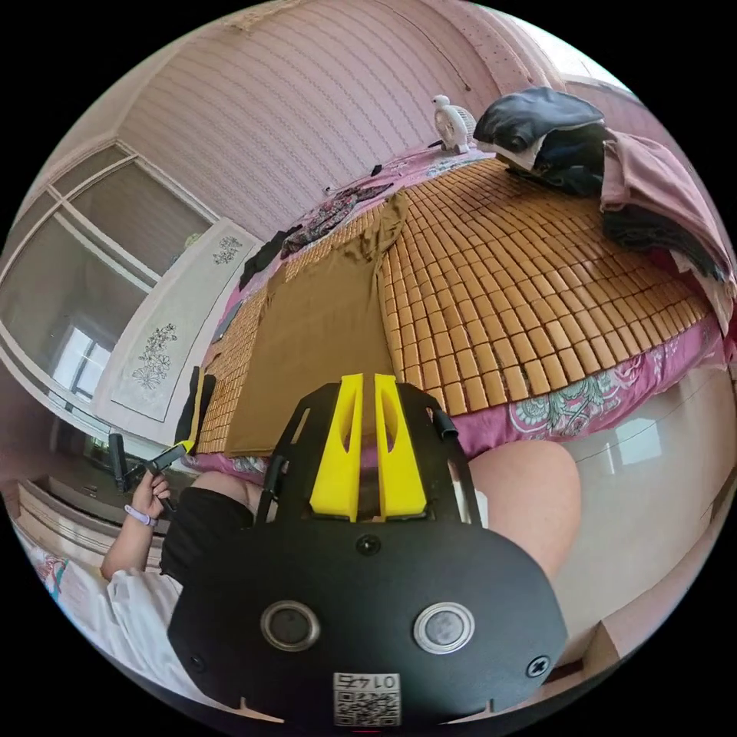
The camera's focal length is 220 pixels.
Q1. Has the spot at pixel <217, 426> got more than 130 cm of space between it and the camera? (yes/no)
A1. No

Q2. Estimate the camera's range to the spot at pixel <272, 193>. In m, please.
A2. 1.307 m

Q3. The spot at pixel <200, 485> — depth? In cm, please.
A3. 40.2 cm

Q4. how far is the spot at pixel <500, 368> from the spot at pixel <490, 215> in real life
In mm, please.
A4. 361 mm

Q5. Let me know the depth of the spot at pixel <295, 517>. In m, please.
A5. 0.054 m

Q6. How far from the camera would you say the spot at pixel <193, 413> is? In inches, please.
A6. 25.7 in

